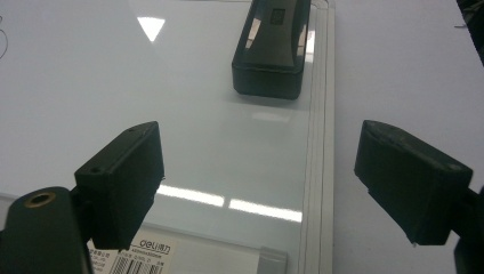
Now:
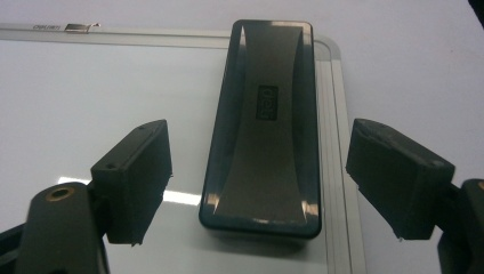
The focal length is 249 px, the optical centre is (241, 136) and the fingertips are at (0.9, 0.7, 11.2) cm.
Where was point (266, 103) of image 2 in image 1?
[276, 17]
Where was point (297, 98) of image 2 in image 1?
[296, 18]
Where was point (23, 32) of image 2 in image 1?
out of view
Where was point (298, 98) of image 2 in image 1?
[297, 20]
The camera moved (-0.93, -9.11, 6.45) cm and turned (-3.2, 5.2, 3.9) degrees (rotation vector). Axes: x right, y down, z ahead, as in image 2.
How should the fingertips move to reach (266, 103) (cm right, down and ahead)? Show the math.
In image 1: (276, 17)
Lens distortion: small
Without the rotation = (276, 17) rotated by (3.2, -5.2, -3.9) degrees = (245, -1)
Disparity in y = -1 - 103 = -104 px
Pixels from centre = -1 - 136 = -137 px
Depth = (focal length * move down - pixels from centre * move ahead) / disparity = (249 * (-9.11) - (-137) * 6.45) / (-104) = (-2268.39 - (-883.65)) / (-104) = -1384.74 / (-104) = 13.3 cm
Right of the camera = (x - centre x) * depth / focal length = (266 - 241) * 13.3 / 249 = 1.3 cm
Down from the camera = (y - centre y) * depth / focal length = (103 - 136) * 13.3 / 249 = -1.8 cm
Offset = (right, down, depth) - fingertips = (1.3, -1.8, 13.3) - (0.9, 0.7, 11.2) = (0.4, -2.5, 2.1) cm
Would closing now pinch that exact spot? no
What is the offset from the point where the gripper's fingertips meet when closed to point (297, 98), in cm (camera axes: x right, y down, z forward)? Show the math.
In image 1: (296, 18)
Lens distortion: small
Without the rotation = (296, 18) rotated by (3.2, -5.2, -3.9) degrees = (265, 0)
Disparity in y = 0 - 98 = -98 px
Pixels from centre = 0 - 136 = -136 px
Depth = (focal length * move down - pixels from centre * move ahead) / disparity = (249 * (-9.11) - (-136) * 6.45) / (-98) = (-2268.39 - (-877.2)) / (-98) = -1391.19 / (-98) = 14.2 cm
Right of the camera = (x - centre x) * depth / focal length = (297 - 241) * 14.2 / 249 = 3.2 cm
Down from the camera = (y - centre y) * depth / focal length = (98 - 136) * 14.2 / 249 = -2.2 cm
Offset = (right, down, depth) - fingertips = (3.2, -2.2, 14.2) - (0.9, 0.7, 11.2) = (2.3, -2.9, 3.0) cm
Would closing now pinch that exact spot? no
